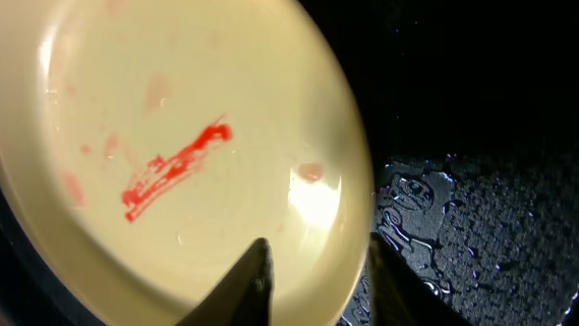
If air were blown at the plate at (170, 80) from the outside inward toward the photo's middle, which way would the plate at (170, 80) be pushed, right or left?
right
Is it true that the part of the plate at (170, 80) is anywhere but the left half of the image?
no
